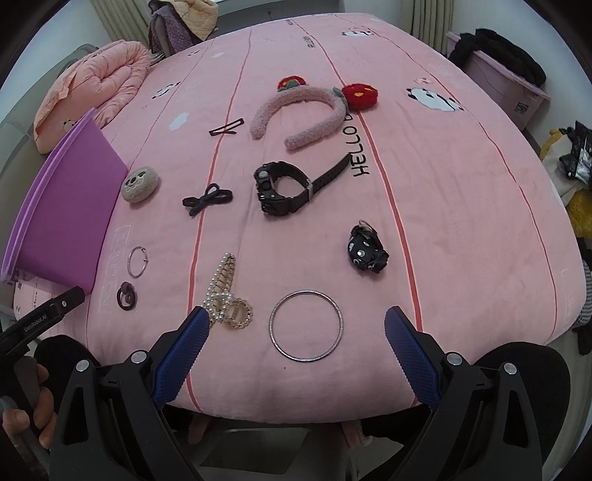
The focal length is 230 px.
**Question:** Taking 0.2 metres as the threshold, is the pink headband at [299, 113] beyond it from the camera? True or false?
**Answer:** true

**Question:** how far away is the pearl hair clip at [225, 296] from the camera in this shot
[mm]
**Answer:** 216 millimetres

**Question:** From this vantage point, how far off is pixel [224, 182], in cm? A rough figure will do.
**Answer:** 31 centimetres

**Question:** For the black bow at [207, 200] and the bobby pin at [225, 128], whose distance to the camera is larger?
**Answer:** the bobby pin

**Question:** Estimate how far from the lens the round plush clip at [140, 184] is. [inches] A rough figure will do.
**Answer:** 12 inches

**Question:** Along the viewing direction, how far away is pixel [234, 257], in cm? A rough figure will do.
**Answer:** 26 centimetres

